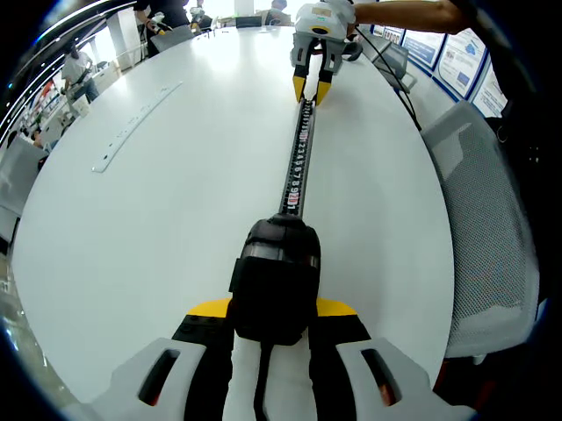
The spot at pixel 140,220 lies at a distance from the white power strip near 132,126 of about 10.0 inches.
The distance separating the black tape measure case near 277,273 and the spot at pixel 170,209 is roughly 6.8 inches.
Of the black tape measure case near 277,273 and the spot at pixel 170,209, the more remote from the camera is the spot at pixel 170,209.
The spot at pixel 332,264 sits 7.0 inches from the camera.
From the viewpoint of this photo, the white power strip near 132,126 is 10.8 inches away.
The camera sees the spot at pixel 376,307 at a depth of 6.2 inches.
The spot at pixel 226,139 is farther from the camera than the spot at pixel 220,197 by 1.7 inches.
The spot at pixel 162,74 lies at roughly 16.0 inches from the camera.
